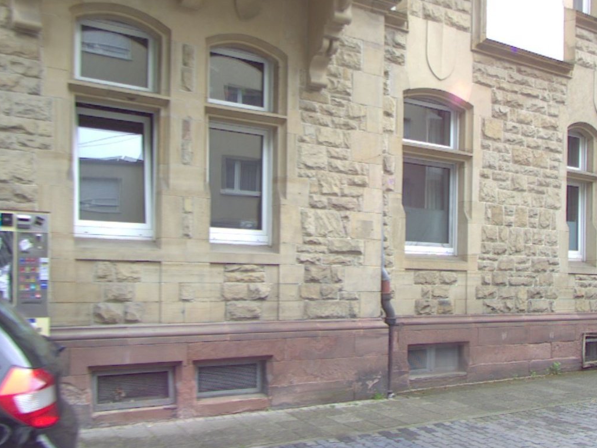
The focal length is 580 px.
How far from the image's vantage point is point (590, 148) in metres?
9.62

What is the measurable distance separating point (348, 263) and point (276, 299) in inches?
40.7

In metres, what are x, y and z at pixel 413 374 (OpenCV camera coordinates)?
(1.49, 1.86, 7.36)

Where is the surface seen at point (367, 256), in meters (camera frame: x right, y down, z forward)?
(0.82, 0.38, 6.85)

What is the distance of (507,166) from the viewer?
28.0 feet

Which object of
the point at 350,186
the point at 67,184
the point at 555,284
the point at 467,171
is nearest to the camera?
the point at 67,184

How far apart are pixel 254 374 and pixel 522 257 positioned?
15.1 ft

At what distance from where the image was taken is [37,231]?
4.76 m

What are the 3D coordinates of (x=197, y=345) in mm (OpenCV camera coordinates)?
(-1009, 1172, 5698)

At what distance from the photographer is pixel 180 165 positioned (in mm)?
5761

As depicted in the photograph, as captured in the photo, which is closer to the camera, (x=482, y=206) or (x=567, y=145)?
(x=482, y=206)

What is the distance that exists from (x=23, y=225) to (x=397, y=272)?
4453mm

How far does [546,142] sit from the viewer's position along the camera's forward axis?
8909 mm

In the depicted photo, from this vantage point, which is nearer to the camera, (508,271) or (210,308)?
(210,308)

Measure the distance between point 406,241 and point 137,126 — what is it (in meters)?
3.75

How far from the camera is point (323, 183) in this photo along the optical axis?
658 cm

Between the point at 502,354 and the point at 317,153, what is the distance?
4100 mm

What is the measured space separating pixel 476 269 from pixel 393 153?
2060 mm

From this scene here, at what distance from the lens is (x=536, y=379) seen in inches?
310

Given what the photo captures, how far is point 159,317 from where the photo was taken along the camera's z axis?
555 cm

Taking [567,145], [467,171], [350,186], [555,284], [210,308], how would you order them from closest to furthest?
[210,308], [350,186], [467,171], [555,284], [567,145]

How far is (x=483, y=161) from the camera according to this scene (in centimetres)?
825

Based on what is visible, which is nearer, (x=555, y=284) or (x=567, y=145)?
(x=555, y=284)
